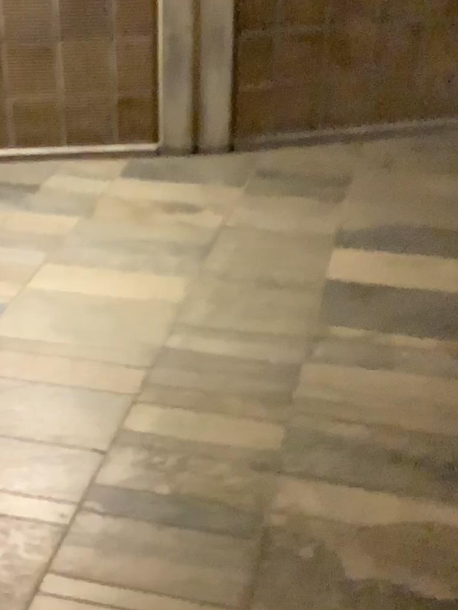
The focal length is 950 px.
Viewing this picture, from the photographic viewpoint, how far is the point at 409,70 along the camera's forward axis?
488 centimetres

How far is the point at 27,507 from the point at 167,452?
420mm

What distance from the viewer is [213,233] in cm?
388

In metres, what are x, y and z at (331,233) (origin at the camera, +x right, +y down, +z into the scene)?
(0.41, -0.29, 3.91)

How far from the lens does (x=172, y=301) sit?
3352 mm

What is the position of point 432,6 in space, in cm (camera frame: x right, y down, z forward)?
(99, -146, 474)

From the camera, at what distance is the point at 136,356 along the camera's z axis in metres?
3.02

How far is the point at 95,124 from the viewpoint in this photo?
4611 mm

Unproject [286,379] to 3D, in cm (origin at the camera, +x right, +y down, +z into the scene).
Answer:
(17, 23, 292)

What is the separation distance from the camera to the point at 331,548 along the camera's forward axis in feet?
7.47

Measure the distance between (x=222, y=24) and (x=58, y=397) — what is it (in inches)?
92.5

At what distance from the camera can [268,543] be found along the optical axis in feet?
7.50

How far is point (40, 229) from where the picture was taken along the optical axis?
3.89 metres

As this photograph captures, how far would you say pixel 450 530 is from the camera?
2345mm
